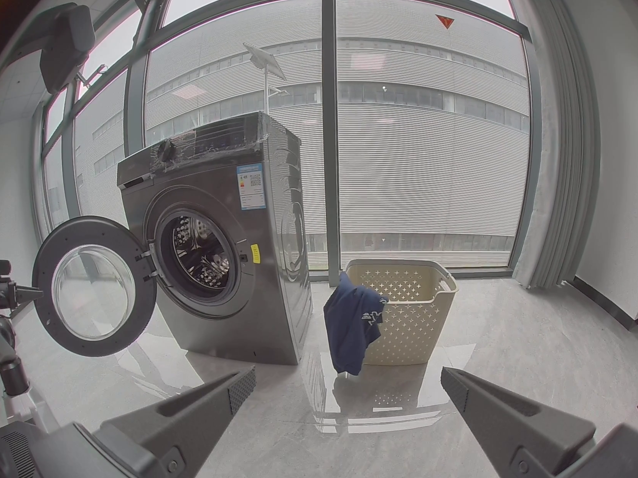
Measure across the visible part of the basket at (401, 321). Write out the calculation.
True size: about 41.7 cm
Opposite edges: (401, 260), (401, 365)
Size in the image = 365 - 260 = 105 px
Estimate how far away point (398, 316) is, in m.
0.608
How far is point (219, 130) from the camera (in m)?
0.370
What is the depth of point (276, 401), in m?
0.581
